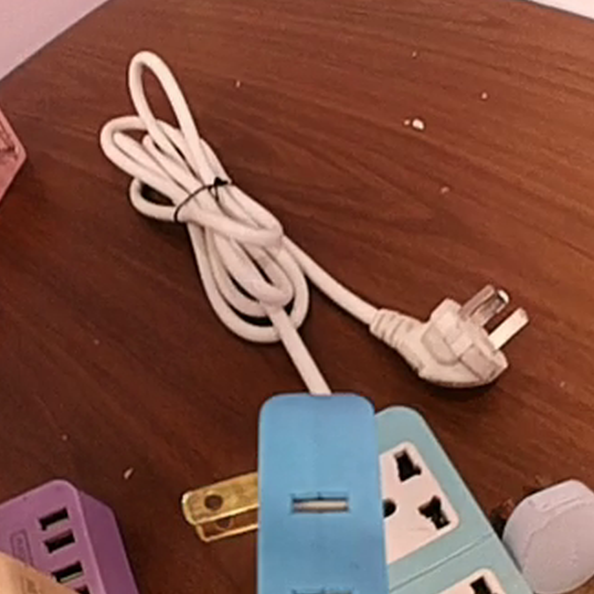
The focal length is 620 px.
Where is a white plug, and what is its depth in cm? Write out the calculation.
Pixel: (450, 350)
Edges: (401, 354), (524, 326)
Span in pixels = √((524 - 401)² + (354 - 326)²) = 126 px
Physical span ≈ 4.8 cm
Depth = focal length · physical span / span in pixels = 620 · 4.8 / 126 = 23.6 cm
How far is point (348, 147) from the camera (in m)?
0.332
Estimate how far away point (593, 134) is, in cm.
31.1
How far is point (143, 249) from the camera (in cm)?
31.5
